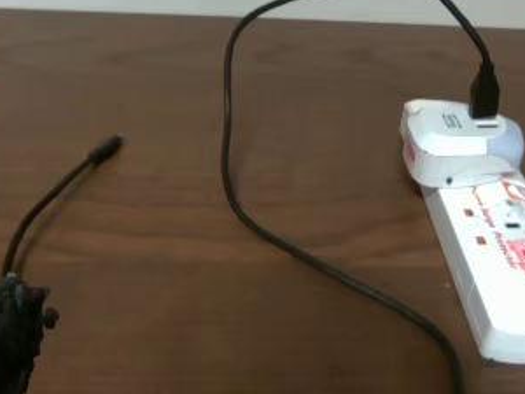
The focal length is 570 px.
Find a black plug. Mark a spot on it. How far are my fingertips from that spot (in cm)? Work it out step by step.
Where the fingertips would meet: at (306, 330), depth ≈ 9.5 cm
Black plug: at (485, 86), depth ≈ 34.0 cm
Forward = object depth − fingertip depth = 34.0 − 9.5 = 24.5 cm
Right of the fingertips ≈ 10.7 cm
Down from the fingertips ≈ -5.6 cm
Distance = √(forward² + right² + down²) = √(24.5² + 10.7² + (-5.6)²) = 27.3 cm
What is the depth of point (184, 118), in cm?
43.6
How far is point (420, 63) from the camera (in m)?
0.536
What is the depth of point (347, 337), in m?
0.278
